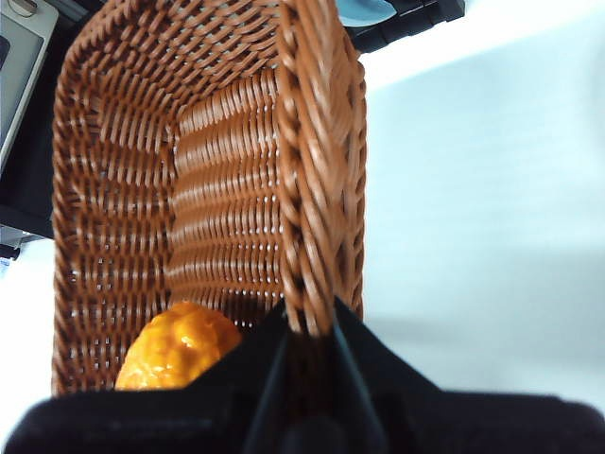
**Identify the one closer to the camera: the corn at column 177, row 345 or the basket at column 216, row 171.**
corn

**Is the surface at column 380, row 58 set back farther from the camera than the surface at column 280, row 47? Write 1 for yes and 0 for no.**
1

**Distance of the surface at column 564, row 123 from the lens? [m] Just the number.**
0.286

**In terms of distance from the camera, does the surface at column 549, row 430 exceed the surface at column 427, row 388? Write 1 for yes and 0 for no.**
0

**Need to know how much deeper the surface at column 365, row 61 is than the surface at column 109, row 318. [m] Just the number.**
0.194

**Distance of the basket at column 216, row 171 relative to the surface at column 427, row 388? [m] Just the number.**
0.180

**In the actual world, the surface at column 280, row 47 is how far from the corn at column 177, row 345? [m] Just the number.**
0.123

**Taking depth into account, what's the distance between the surface at column 549, row 430 and the surface at column 380, row 58? [m] Just the number.**
0.411

